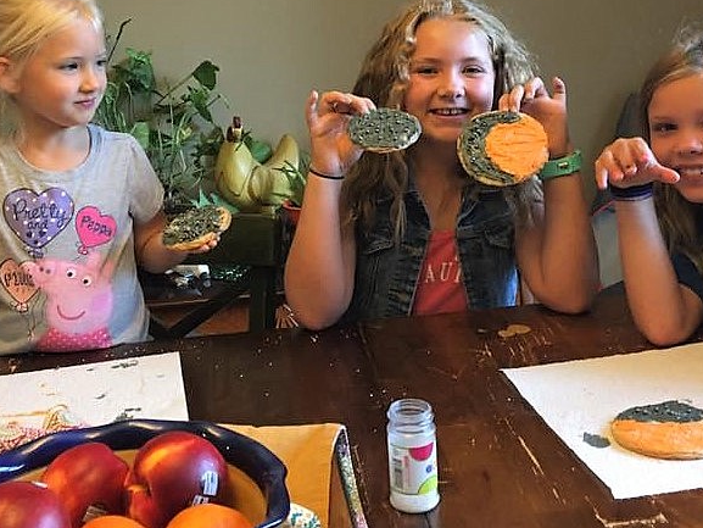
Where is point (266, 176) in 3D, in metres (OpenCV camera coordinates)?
(-0.25, -0.25, 2.77)

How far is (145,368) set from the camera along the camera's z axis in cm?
140

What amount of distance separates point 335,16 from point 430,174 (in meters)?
1.30

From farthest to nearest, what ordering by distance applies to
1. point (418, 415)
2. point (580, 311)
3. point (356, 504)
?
point (580, 311) → point (418, 415) → point (356, 504)

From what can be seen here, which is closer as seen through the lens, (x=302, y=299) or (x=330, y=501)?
(x=330, y=501)

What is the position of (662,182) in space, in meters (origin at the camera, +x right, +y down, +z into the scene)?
(0.46, -0.12, 1.43)

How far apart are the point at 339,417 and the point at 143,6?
6.44ft

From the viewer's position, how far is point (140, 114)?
2.87 meters

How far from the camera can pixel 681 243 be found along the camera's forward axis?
1531 millimetres

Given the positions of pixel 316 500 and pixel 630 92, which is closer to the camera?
pixel 316 500

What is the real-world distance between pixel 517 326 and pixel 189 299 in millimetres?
1398

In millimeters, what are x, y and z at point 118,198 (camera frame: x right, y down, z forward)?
(-406, -115, 1673)

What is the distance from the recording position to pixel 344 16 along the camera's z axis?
289 centimetres

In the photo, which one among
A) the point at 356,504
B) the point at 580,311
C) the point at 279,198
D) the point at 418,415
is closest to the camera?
the point at 356,504

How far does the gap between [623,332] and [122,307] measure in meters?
0.84

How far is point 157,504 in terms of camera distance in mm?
735

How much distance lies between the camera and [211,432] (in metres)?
0.83

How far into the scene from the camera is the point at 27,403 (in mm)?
1308

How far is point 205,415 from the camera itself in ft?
4.09

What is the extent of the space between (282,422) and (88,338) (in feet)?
1.77

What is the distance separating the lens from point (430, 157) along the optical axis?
1.73 meters

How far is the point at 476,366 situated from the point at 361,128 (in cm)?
43

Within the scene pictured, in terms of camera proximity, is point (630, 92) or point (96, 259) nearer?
point (96, 259)
